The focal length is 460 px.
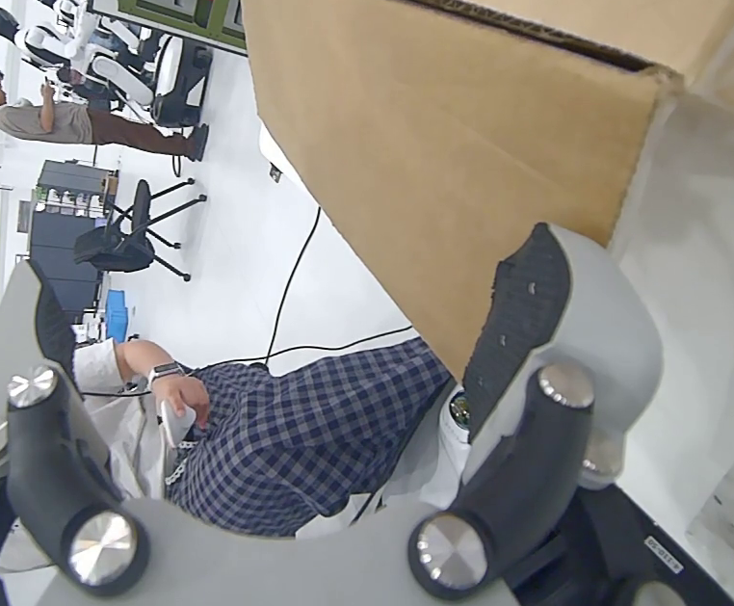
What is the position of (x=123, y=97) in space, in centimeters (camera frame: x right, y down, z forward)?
(-195.0, -161.6, 326.2)

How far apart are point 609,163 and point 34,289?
12.3cm

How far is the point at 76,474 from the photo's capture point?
0.220ft

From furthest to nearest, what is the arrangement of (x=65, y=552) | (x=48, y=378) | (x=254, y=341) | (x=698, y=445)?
1. (x=254, y=341)
2. (x=698, y=445)
3. (x=48, y=378)
4. (x=65, y=552)

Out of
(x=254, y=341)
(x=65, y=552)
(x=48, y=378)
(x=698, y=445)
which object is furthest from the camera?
(x=254, y=341)

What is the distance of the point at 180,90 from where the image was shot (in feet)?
9.639

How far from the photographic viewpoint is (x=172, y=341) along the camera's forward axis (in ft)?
10.748

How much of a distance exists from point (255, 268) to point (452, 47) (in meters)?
2.150

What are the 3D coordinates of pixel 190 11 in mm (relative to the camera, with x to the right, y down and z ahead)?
(-723, -1190, 1658)

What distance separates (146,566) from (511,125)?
0.108m

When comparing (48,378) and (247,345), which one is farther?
(247,345)

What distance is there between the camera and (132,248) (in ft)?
9.458

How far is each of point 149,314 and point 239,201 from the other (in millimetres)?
2048

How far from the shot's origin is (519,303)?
0.097m

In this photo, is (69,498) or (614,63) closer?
(69,498)

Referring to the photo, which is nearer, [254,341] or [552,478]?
[552,478]

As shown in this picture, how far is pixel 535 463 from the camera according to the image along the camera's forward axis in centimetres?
7.3

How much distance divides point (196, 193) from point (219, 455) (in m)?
2.813

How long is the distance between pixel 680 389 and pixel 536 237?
0.178 metres

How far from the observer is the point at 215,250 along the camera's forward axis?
269.6 centimetres

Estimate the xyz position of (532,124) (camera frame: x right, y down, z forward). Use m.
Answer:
(0.036, -0.039, 0.103)

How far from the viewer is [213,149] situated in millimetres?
2842

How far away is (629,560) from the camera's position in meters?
0.081
